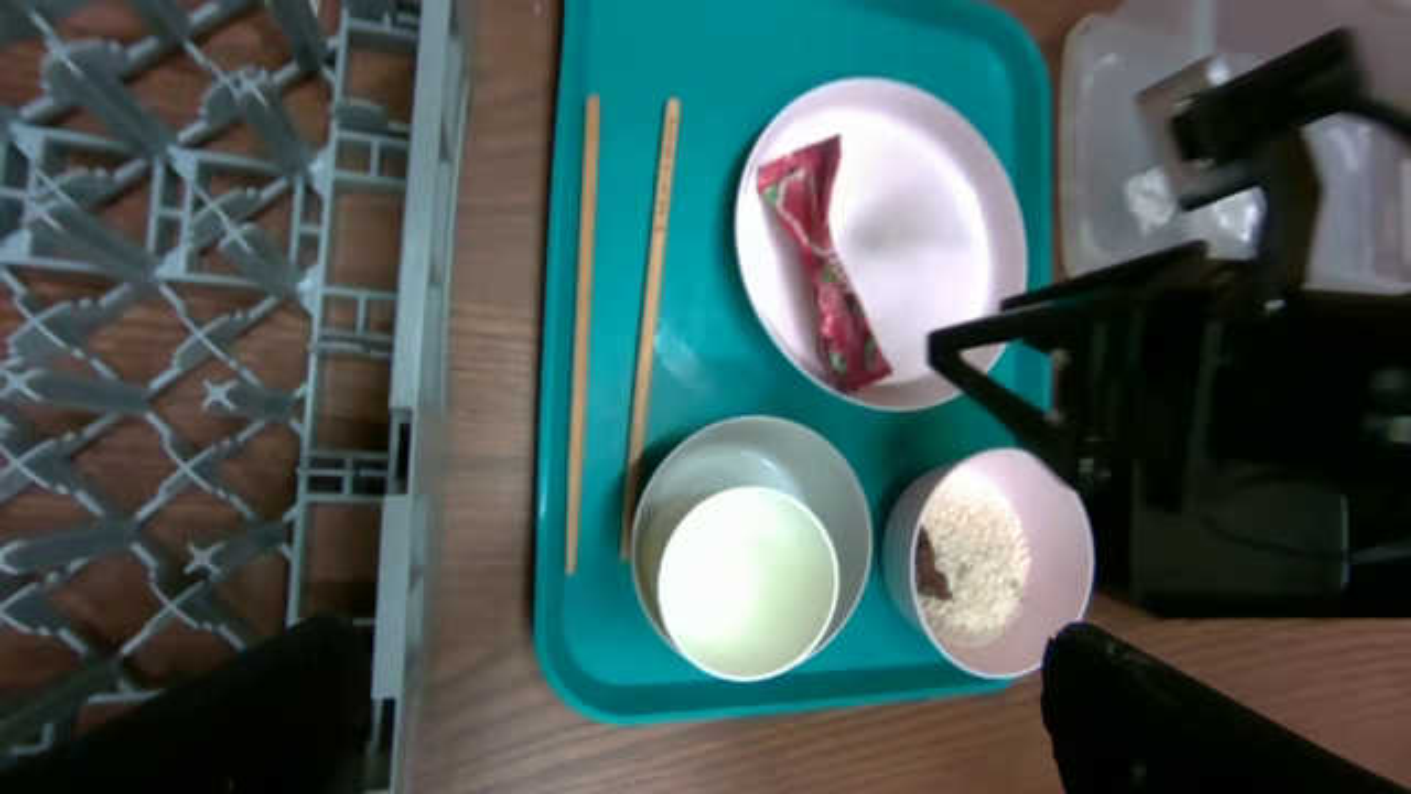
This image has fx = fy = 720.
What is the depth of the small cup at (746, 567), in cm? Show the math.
Physical size ≈ 7.6 cm
Edges: (746, 488), (746, 680)
Size in the image = 680 − 488 = 192 px
Depth = focal length × physical size ÷ size in the image = 720 × 7.6 ÷ 192 = 28.5 cm
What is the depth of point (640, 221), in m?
0.372
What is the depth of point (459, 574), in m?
0.337
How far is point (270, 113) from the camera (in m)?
0.248
